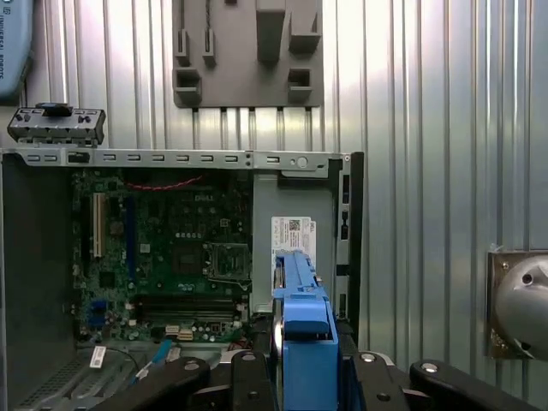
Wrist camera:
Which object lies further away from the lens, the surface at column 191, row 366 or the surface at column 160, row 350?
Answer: The surface at column 160, row 350
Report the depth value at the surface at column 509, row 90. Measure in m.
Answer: 0.481 metres
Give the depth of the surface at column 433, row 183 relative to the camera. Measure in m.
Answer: 0.483 metres
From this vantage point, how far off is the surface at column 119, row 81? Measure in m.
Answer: 0.469 metres
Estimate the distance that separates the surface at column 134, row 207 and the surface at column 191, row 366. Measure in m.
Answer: 0.404 metres
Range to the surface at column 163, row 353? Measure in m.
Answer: 0.461 metres
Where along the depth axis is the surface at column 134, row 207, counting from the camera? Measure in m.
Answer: 0.461 metres
